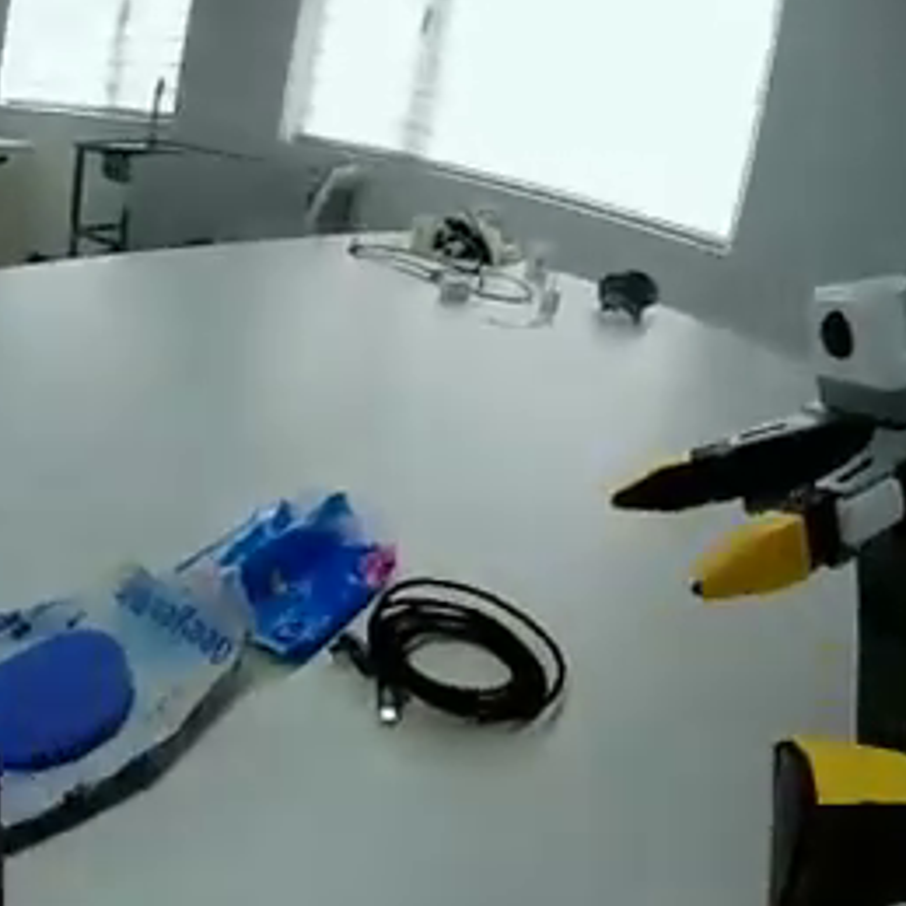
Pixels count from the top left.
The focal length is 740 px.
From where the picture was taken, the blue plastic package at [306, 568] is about 467 mm away.
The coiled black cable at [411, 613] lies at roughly 445 mm from the camera.
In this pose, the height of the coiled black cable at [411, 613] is 19 mm.
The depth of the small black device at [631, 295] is 1503 mm.
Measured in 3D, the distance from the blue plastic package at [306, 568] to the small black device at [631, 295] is 1245 mm.
